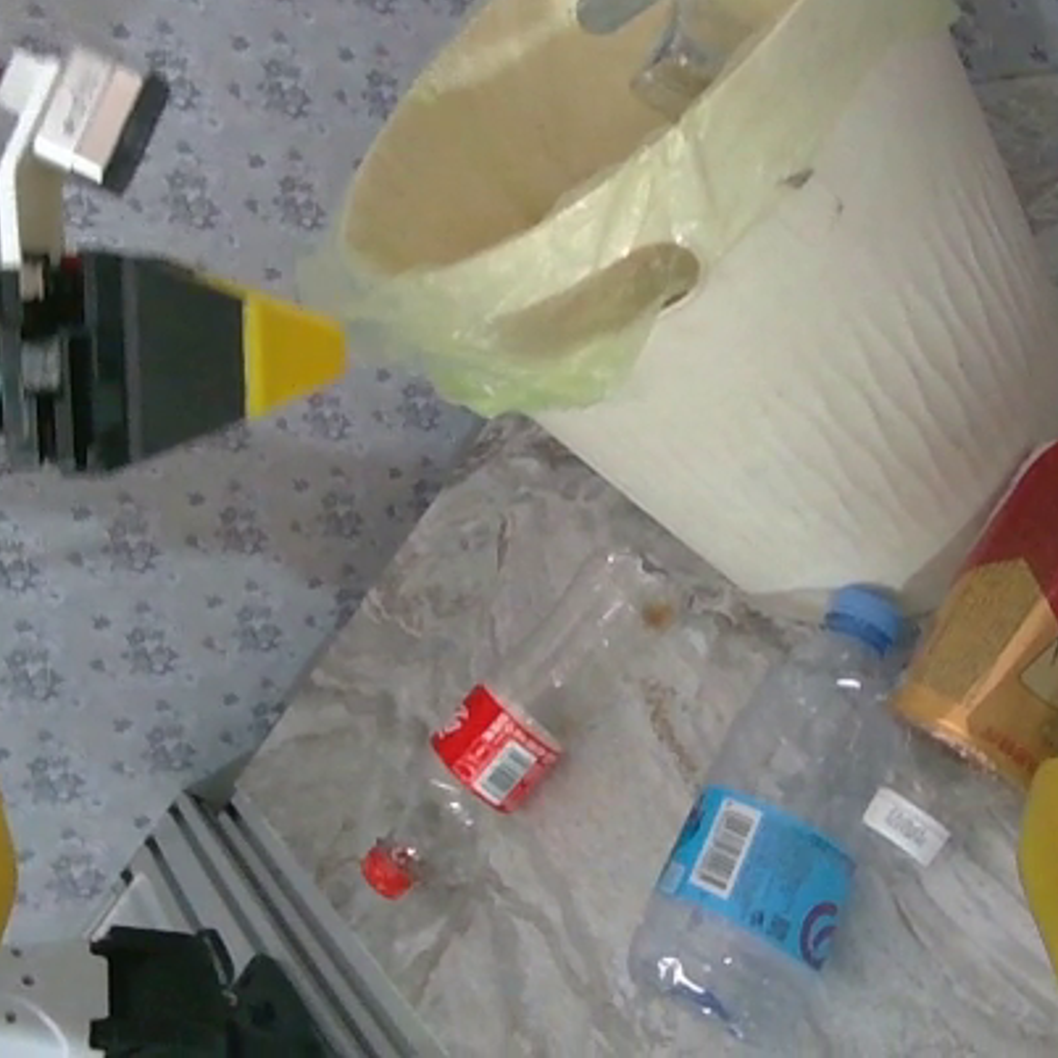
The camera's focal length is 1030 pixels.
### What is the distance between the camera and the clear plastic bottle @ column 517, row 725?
Roughly 22 inches from the viewpoint.

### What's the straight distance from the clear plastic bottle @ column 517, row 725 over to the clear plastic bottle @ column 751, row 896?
Just about 7 inches.

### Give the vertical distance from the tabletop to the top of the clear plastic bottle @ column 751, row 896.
It reaches 3 inches.

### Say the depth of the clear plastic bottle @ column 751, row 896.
Maybe 16 inches.

